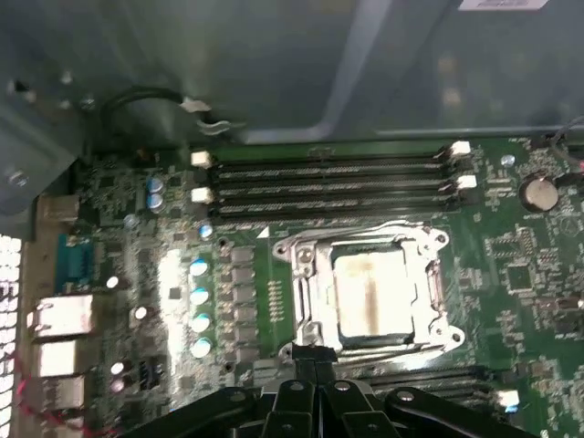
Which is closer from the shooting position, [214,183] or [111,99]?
[111,99]

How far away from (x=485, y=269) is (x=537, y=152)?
0.09m

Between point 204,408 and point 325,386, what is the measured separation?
1.48 inches

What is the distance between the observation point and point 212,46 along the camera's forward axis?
137 mm

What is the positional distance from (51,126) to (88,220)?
0.206 feet

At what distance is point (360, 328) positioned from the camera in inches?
7.61

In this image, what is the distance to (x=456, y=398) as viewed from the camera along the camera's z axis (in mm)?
194

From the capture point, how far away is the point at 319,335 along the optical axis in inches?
7.64

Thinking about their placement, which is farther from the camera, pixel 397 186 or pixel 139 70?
pixel 397 186

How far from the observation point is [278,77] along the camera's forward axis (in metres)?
0.16

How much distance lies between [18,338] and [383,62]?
7.69 inches

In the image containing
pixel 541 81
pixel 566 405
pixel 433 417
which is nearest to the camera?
pixel 433 417

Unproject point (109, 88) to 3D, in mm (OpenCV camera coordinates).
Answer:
(-77, -58, 153)

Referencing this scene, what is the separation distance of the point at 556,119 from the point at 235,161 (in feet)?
0.64

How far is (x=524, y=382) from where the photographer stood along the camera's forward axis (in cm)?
20.2

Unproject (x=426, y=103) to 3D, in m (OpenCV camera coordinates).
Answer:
(0.071, -0.063, 0.188)

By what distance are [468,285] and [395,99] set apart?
11.5 centimetres

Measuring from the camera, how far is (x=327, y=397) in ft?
0.34

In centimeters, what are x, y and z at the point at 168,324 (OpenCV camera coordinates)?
(-6.6, 5.4, 19.4)

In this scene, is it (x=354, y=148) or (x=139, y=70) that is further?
(x=354, y=148)

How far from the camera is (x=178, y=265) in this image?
0.657 feet

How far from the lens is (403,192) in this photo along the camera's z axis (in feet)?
0.71

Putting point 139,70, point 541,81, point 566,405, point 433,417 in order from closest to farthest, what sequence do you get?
point 433,417 → point 139,70 → point 541,81 → point 566,405
